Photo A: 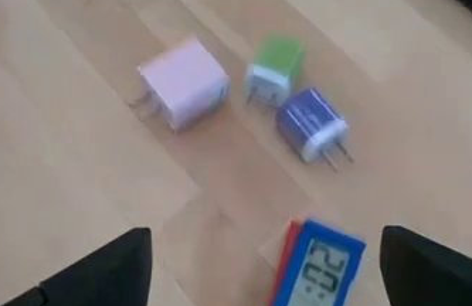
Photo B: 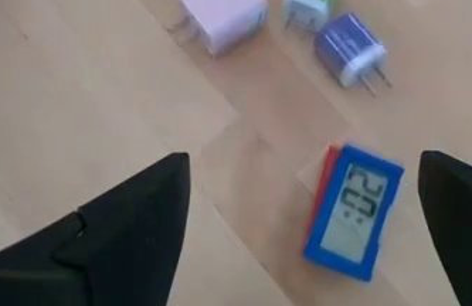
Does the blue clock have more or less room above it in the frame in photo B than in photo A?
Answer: less
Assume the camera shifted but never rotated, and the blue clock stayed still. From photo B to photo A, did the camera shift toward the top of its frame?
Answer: yes
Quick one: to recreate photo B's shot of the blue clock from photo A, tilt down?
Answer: yes
